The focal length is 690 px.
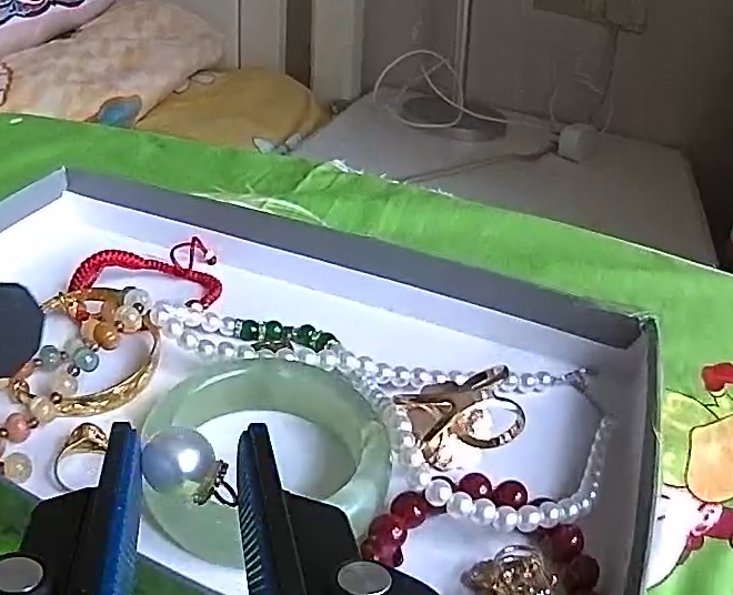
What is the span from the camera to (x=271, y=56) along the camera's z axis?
106.8cm

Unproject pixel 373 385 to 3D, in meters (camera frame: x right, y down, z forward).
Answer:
(0.003, 0.029, 0.227)

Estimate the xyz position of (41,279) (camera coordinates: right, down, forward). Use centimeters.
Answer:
(-14.5, -0.8, 28.4)

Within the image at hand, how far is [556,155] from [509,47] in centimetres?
21.8

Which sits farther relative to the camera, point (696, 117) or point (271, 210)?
point (696, 117)

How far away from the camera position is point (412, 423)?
0.213m

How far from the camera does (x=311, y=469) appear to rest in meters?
0.220

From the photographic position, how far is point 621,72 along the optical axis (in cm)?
94.0

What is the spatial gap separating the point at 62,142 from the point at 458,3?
0.652 m

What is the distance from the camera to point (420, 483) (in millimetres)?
195

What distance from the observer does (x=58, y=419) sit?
8.64 inches

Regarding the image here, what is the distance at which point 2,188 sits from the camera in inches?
14.30

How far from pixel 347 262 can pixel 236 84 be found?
771 millimetres

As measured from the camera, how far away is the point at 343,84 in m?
1.045

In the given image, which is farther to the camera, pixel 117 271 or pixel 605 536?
pixel 117 271

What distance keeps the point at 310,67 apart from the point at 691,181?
61.1cm

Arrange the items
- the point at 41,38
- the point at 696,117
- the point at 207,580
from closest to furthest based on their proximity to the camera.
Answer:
the point at 207,580 → the point at 41,38 → the point at 696,117

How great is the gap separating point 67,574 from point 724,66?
1.057 metres

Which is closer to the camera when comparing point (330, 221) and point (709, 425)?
point (709, 425)

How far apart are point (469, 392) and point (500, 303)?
61 millimetres

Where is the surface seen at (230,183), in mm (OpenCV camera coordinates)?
(-78, -66, 390)

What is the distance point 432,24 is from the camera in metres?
0.995

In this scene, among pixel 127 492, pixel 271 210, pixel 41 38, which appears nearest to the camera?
pixel 127 492
